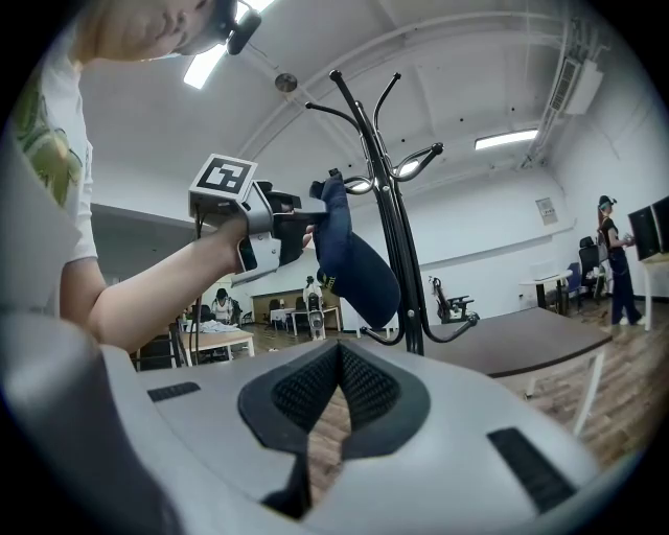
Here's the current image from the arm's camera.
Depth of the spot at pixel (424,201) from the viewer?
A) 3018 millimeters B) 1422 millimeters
A)
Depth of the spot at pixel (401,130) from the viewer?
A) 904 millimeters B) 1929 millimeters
B)
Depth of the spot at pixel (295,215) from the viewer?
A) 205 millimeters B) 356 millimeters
A)
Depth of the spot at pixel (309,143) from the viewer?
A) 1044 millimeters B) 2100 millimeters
B)
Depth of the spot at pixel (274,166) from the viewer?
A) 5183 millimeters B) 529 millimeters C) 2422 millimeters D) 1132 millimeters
C)
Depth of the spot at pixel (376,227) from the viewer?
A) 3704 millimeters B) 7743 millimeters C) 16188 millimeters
A)
